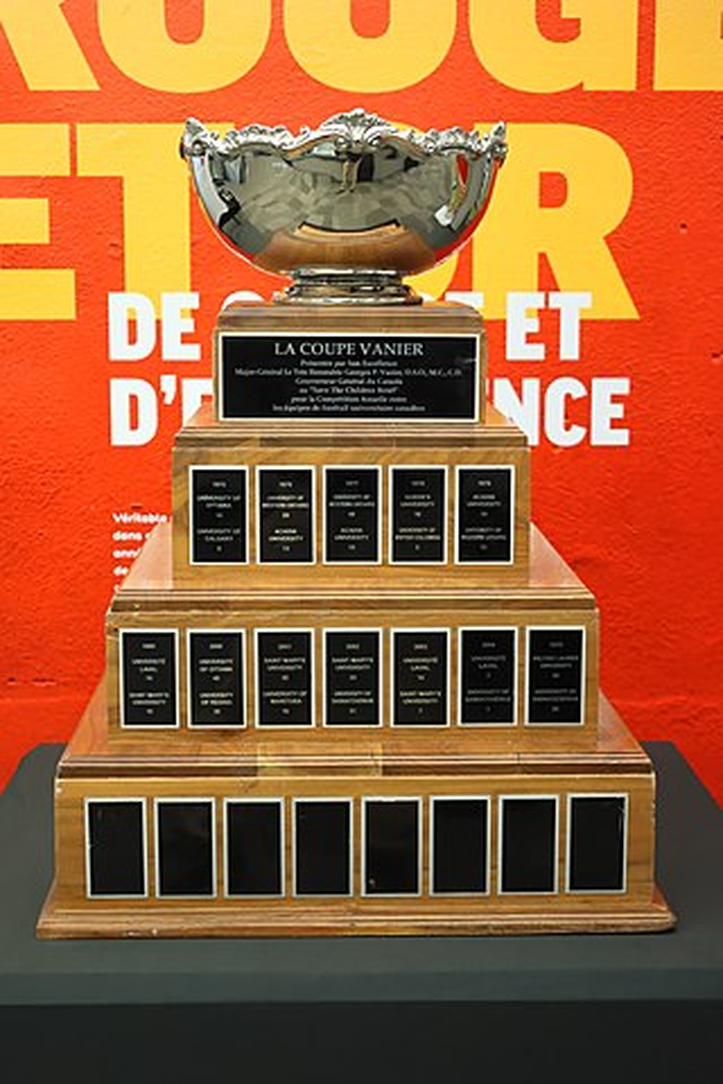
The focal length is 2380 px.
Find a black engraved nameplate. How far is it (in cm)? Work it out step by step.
Position in the image: (349, 376)
Edges: (220, 376), (477, 378)
Span in pixels = sqrt((477 - 220)^2 + (378 - 376)^2) = 257 px
Real span: about 24.5 cm
Distance from the camera = focal length * real span / span in pixels = 2380 * 24.5 / 257 = 226.9 cm
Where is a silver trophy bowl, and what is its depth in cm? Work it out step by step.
Position in the image: (344, 199)
Edges: (199, 197), (486, 202)
Span in pixels = sqrt((486 - 199)^2 + (202 - 197)^2) = 287 px
Real span: about 27.4 cm
Distance from the camera = focal length * real span / span in pixels = 2380 * 27.4 / 287 = 227.2 cm
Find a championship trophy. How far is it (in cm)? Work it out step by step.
Position in the image: (351, 604)
Edges: (344, 116), (358, 929)
Span in pixels = sqrt((358 - 344)^2 + (929 - 116)^2) = 813 px
Real span: about 76.3 cm
Distance from the camera = focal length * real span / span in pixels = 2380 * 76.3 / 813 = 223.4 cm
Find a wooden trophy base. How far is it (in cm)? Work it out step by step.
Position in the image: (360, 868)
Edges: (57, 845), (649, 841)
Span in pixels = sqrt((649 - 57)^2 + (845 - 841)^2) = 592 px
Real span: about 55.0 cm
Distance from the camera = focal length * real span / span in pixels = 2380 * 55.0 / 592 = 221.1 cm
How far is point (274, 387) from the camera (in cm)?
226.7
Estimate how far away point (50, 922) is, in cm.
219.0
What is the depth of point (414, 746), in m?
2.23
